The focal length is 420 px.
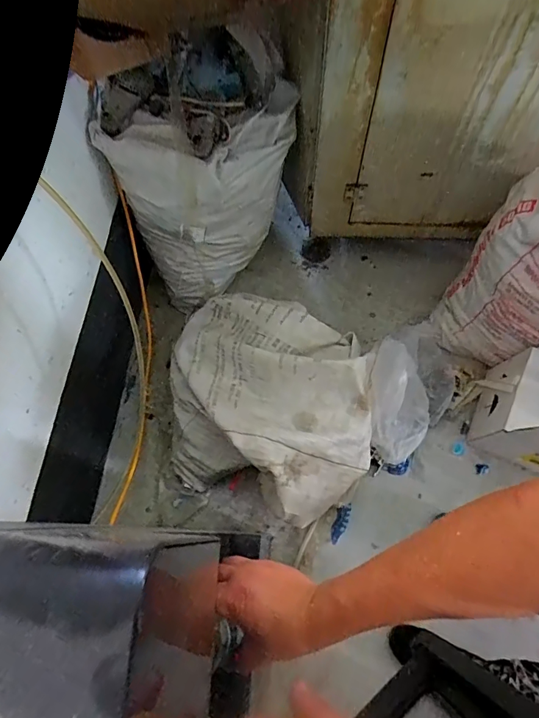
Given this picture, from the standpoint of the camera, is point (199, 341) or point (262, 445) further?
point (199, 341)

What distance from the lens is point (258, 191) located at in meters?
0.991

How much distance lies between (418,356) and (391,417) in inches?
8.57

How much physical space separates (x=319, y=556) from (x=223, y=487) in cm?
28.7

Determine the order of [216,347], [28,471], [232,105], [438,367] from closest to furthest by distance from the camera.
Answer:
1. [28,471]
2. [232,105]
3. [216,347]
4. [438,367]

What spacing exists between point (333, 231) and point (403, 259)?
0.253 m

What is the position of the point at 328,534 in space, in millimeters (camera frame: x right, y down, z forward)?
(147, 434, 1040)

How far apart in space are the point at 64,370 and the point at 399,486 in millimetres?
834

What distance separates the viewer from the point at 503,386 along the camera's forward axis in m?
0.995

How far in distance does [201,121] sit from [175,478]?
83.0 centimetres

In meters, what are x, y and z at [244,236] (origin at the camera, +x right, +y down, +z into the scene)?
(-0.062, -0.309, 1.065)

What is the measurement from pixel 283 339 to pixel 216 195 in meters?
0.349

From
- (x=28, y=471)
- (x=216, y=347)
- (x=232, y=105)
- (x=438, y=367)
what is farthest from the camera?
(x=438, y=367)

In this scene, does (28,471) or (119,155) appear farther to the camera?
(119,155)

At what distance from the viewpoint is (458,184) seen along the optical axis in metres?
1.025

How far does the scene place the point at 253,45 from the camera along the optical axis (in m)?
0.839

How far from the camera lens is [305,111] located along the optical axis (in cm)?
89.3

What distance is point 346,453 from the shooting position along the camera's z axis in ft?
3.002

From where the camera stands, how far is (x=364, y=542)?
3.402 feet

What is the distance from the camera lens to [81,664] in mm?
95

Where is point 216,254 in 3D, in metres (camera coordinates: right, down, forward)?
(-0.138, -0.273, 1.099)

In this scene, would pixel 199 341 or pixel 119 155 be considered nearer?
pixel 119 155

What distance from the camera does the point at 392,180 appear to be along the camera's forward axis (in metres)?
1.010
